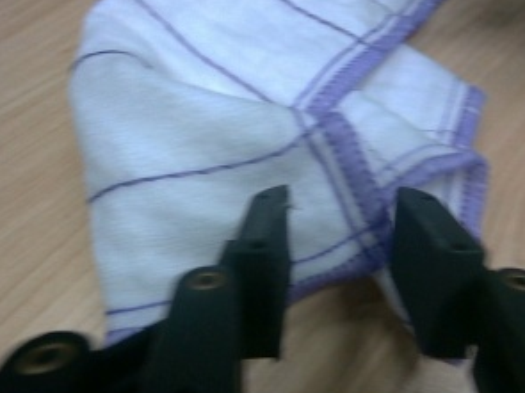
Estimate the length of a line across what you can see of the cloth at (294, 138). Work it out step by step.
Real size: about 13.4 cm
Edges: (85, 171), (477, 111)
Size in pixels = sqrt((477 - 85)^2 + (171 - 111)^2) = 397 px
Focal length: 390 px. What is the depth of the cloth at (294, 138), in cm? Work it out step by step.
Depth = focal length * real size / size in pixels = 390 * 13.4 / 397 = 13.2 cm
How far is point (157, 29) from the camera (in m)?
0.143
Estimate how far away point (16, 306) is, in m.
0.128
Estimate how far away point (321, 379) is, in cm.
10.9
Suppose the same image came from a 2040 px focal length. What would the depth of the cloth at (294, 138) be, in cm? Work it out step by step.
Depth = focal length * real size / size in pixels = 2040 * 13.4 / 397 = 68.9 cm
